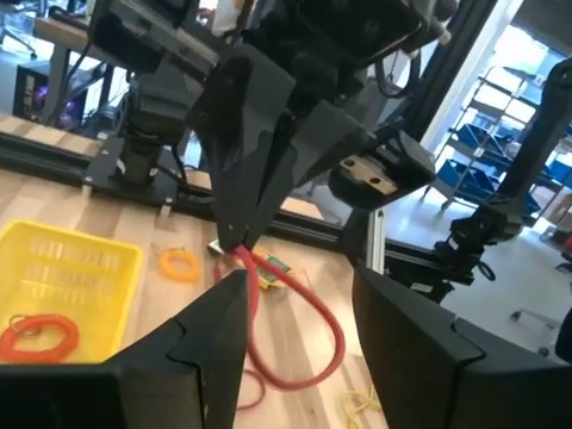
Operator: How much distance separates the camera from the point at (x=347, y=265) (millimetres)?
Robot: 633 mm.
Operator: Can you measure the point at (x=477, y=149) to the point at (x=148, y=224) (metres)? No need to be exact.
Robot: 4.23 m.
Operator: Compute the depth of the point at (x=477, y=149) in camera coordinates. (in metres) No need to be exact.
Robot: 4.07 m.
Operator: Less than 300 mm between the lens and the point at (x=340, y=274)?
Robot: No.
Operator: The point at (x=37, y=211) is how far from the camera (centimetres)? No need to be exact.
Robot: 44 cm.
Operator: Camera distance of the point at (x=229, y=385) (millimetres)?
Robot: 77 mm.
